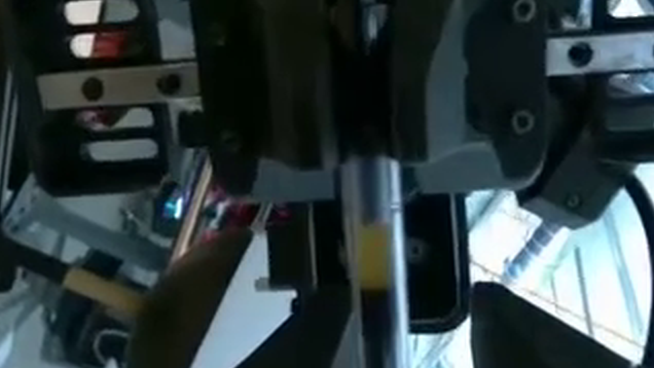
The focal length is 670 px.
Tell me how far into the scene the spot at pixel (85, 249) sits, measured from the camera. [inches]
About 126.2 inches.
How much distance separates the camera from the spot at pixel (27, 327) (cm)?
309.2 centimetres or so.
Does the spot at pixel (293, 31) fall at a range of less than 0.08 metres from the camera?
no
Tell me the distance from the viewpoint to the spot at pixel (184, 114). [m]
It's about 0.184 metres away.
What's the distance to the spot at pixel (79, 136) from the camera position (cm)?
I'd estimate 18.1 centimetres.
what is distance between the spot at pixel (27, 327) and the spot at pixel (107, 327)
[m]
My estimate is 0.356 metres.
